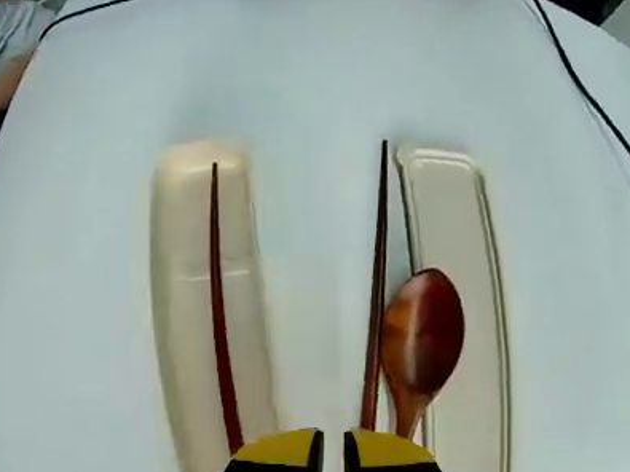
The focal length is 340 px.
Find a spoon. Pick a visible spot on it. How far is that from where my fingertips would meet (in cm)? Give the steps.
Where the fingertips would meet: at (363, 414), depth ~ 12.8 cm
Spoon: at (423, 322), depth ~ 15.0 cm
Ahead = object depth - fingertip depth = 15.0 - 12.8 = 2.2 cm
Right of the fingertips ~ 2.9 cm
Down from the fingertips ~ -3.4 cm
Distance = sqrt(ahead**2 + right**2 + down**2) = sqrt(2.2**2 + 2.9**2 + (-3.4)**2) = 5.0 cm
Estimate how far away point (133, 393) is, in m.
0.143
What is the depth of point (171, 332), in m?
0.153
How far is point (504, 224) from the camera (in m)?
0.193
